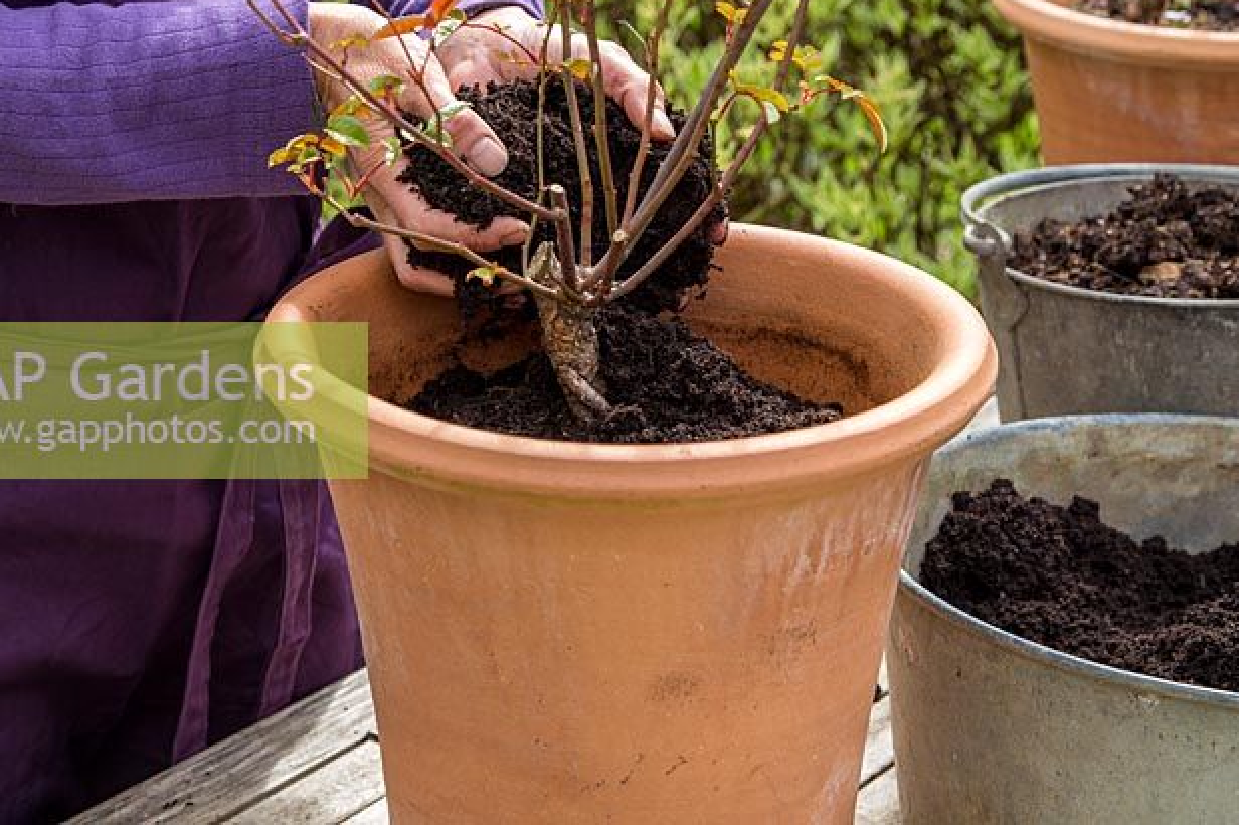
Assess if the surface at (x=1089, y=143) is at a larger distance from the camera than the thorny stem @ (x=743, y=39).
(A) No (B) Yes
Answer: B
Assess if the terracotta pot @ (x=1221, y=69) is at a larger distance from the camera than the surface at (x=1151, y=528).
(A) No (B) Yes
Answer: B
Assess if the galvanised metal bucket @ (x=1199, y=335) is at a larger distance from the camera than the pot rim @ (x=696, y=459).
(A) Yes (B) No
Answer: A
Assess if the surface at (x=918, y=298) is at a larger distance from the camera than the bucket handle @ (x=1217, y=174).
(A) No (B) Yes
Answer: A
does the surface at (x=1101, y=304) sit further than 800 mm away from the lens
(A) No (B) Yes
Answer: B
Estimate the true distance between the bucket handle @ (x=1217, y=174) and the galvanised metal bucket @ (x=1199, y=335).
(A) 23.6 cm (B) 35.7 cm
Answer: A
